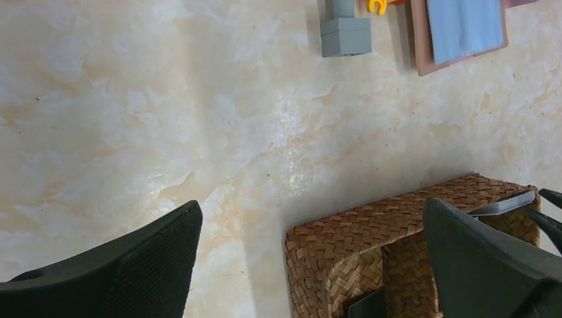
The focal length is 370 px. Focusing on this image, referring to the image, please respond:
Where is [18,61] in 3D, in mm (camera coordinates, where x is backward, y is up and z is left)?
(-251, 63, 168)

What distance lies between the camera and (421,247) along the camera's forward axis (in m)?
0.323

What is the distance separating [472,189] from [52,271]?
0.375 m

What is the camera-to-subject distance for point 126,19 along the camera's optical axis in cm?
26.9

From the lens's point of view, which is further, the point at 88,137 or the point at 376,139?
the point at 376,139

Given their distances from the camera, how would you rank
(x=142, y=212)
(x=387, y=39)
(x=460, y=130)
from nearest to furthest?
(x=142, y=212) → (x=387, y=39) → (x=460, y=130)

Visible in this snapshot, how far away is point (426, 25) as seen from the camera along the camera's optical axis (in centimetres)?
33.6

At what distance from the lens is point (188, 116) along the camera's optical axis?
29.4 cm

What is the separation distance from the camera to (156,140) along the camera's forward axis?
288mm

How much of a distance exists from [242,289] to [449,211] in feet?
0.821

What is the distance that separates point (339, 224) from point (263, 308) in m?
0.107

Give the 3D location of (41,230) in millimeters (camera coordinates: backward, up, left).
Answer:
(-269, -50, 166)

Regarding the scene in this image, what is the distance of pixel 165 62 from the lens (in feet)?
0.927

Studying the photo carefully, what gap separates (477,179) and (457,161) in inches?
1.24

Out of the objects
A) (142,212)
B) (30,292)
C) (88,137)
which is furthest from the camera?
(142,212)

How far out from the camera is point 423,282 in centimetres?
32.9

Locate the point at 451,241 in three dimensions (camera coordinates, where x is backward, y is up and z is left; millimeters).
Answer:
(-114, -27, -55)

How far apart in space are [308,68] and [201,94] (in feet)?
0.315

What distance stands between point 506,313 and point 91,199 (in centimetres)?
27.3

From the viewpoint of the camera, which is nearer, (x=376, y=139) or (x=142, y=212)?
(x=142, y=212)

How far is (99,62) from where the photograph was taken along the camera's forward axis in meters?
0.267

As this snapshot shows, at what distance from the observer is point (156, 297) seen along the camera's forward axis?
0.107 meters
